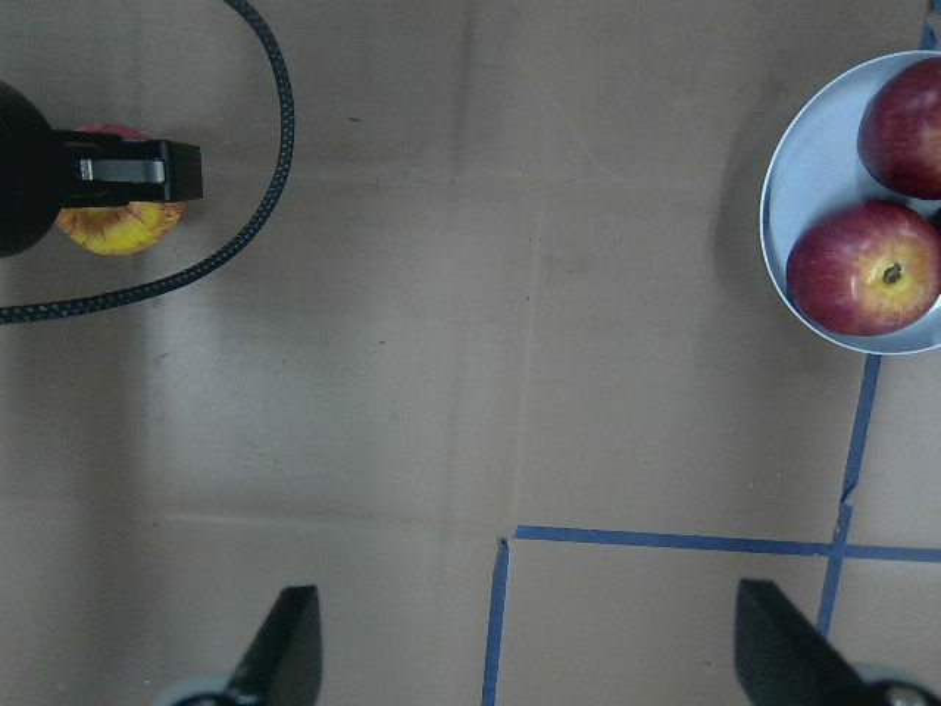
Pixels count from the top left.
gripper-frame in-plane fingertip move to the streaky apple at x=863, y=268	Right by 20.1 cm, then up by 8.3 cm.
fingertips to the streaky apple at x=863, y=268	31.5 cm.
